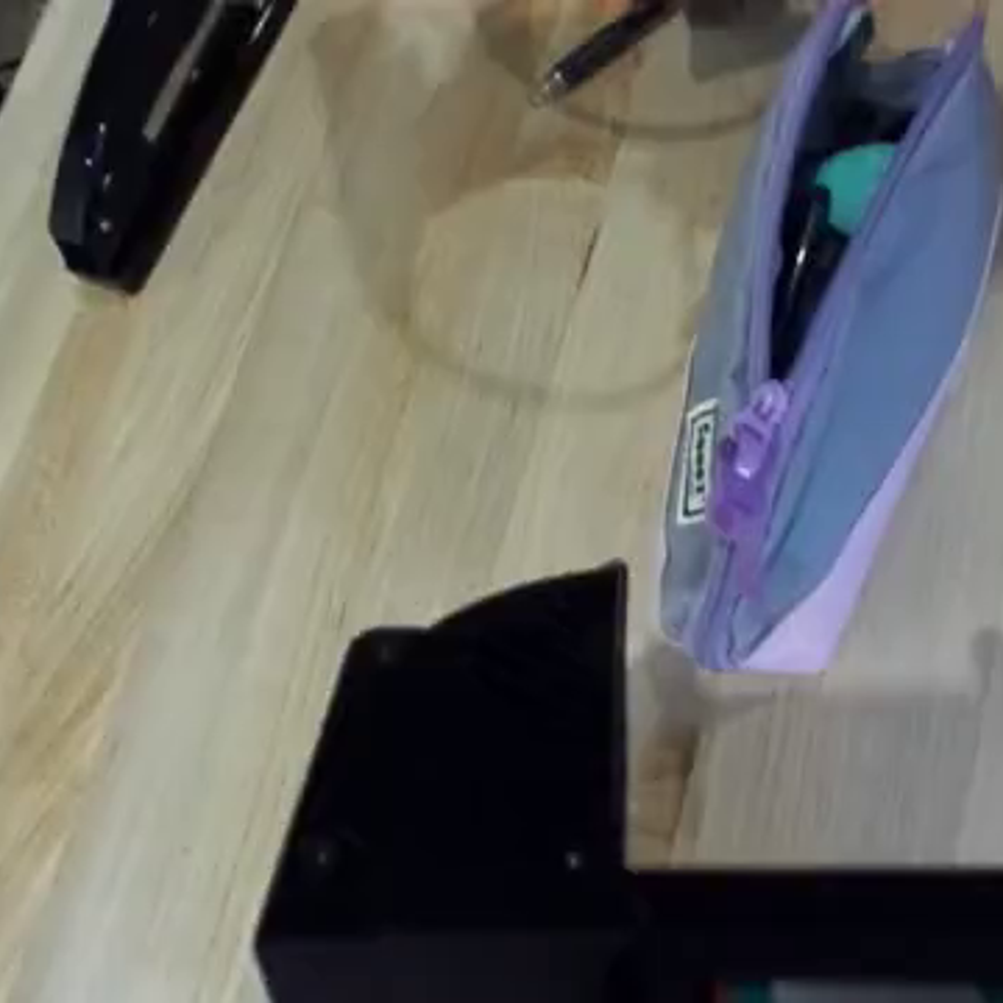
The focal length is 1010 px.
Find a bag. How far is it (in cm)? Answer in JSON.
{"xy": [809, 416], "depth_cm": 29.8}
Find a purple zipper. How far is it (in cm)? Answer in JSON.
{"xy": [759, 441], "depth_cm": 28.2}
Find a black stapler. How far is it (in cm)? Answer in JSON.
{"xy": [182, 51], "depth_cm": 44.3}
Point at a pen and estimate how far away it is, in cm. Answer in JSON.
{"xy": [597, 54], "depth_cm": 43.6}
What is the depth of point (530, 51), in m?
0.449
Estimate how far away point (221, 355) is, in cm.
43.7
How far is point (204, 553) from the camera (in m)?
0.413
